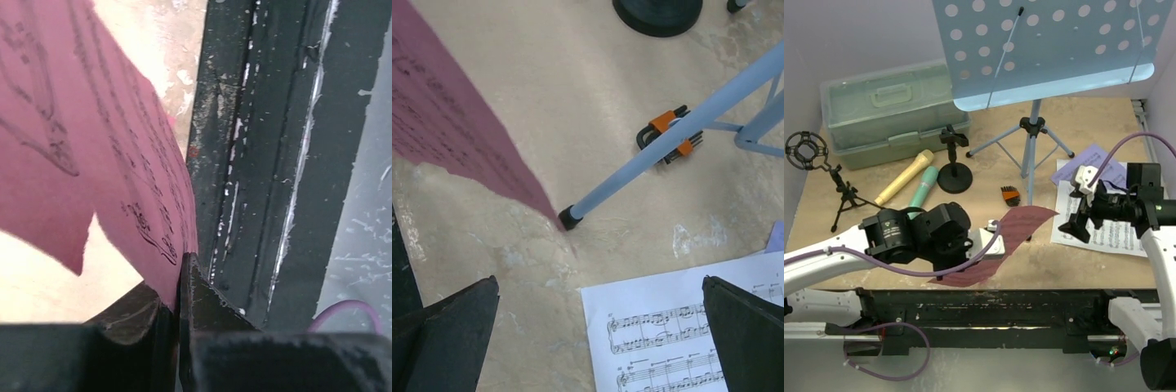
[request] How far past the fingertips, in the pointing direction, is the white music sheet at (x=678, y=326) (millimeters)? Return JSON.
[reply] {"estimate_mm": 79}
[request] With respect to the gripper, is the white music sheet at (x=678, y=326) located on the left or on the right? Return JSON.
[reply] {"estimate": "right"}
